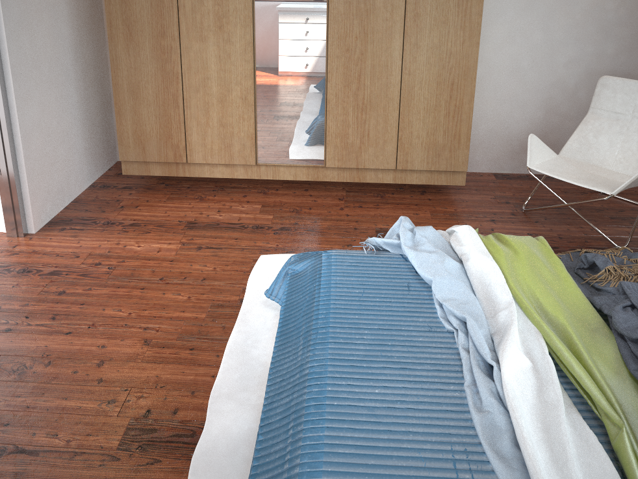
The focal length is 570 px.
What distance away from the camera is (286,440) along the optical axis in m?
1.62

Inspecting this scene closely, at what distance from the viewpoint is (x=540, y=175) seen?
4.09 m

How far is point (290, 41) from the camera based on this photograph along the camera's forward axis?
3188 millimetres

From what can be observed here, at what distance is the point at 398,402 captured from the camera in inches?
66.3

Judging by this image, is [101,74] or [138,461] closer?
[138,461]

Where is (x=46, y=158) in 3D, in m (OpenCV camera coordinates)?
(-1.56, -0.45, 3.20)

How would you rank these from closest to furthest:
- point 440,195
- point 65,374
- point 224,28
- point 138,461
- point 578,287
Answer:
1. point 138,461
2. point 578,287
3. point 65,374
4. point 224,28
5. point 440,195

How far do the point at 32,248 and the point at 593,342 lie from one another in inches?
104

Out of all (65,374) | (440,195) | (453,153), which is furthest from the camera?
(440,195)

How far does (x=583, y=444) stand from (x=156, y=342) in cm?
156

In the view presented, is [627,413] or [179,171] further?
[179,171]

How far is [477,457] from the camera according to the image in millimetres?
1528

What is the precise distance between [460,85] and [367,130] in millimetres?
612

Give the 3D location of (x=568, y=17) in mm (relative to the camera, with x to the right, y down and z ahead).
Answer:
(1660, -1459, 3580)

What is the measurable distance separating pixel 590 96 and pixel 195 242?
282 cm

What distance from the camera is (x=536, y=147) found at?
3.36m

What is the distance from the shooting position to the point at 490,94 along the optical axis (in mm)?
3847

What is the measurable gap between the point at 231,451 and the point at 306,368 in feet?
1.15

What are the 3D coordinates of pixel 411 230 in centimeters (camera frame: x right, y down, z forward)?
(39, -4, 243)

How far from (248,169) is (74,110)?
115 centimetres

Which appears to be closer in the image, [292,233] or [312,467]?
[312,467]

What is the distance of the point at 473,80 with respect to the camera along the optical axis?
3.23 meters

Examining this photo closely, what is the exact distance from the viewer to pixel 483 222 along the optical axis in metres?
3.39
